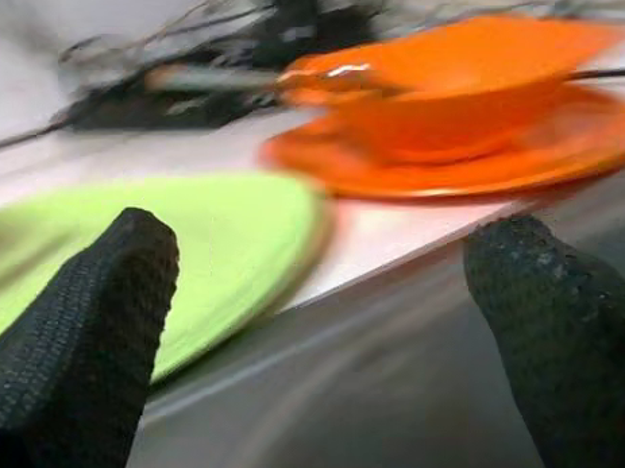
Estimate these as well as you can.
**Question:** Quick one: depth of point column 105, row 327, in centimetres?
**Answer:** ~7.0 cm

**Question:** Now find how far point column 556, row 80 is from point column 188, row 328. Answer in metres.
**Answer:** ~0.196 m

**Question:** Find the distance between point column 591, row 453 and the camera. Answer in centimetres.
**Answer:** ~7.3 cm

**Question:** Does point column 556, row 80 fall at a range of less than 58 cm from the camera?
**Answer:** Yes

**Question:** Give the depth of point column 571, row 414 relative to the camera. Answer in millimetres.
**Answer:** ~75 mm

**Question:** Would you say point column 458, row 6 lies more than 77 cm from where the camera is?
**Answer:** No

